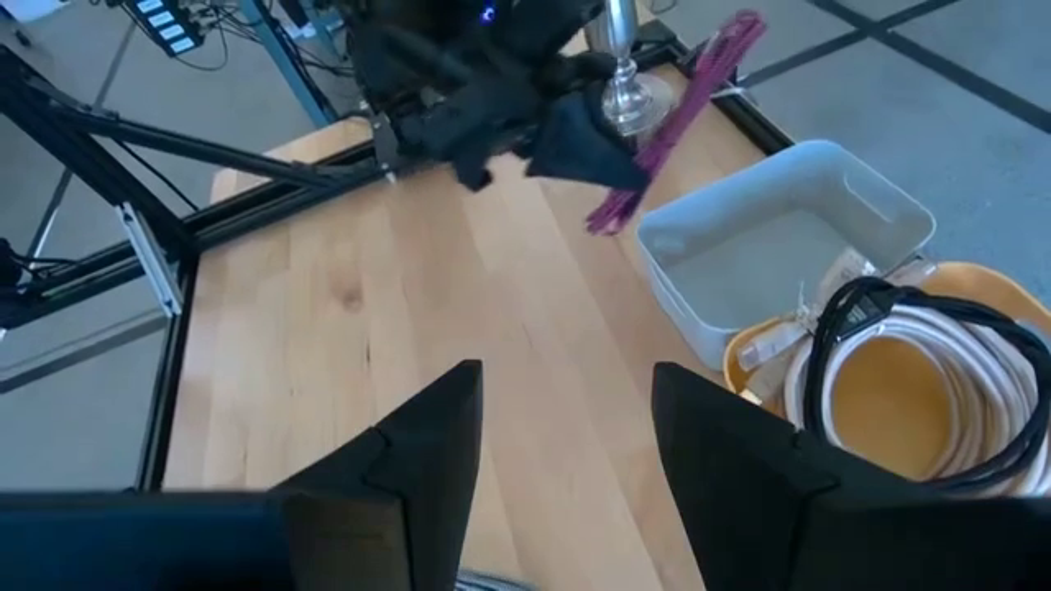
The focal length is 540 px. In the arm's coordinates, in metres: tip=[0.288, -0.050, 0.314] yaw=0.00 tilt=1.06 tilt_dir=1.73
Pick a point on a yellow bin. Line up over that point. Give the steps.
Yellow bin: at (889, 396)
Where the gripper would land: below the image
Offset right in the image ≈ 0.182 m
Offset up in the image ≈ 0.133 m
Image right, in the arm's axes = (cos(yaw), sin(yaw)) = (cos(0.00), sin(0.00)) = (1.000, 0.000)
Image up, in the arm's axes = (-sin(yaw), cos(yaw)) = (0.000, 1.000)
Move = offset right · image right + offset up · image up = 0.182 · (1.000, 0.000) + 0.133 · (0.000, 1.000) = (0.182, 0.133) m
New position = tip + move = (0.288, -0.050) + (0.182, 0.133) = (0.470, 0.083) m
Length of the move = √(0.182² + 0.133²) = 0.225 m
Lined up before the move (within 0.02 m)? 0.225 ≥ 0.02, so no
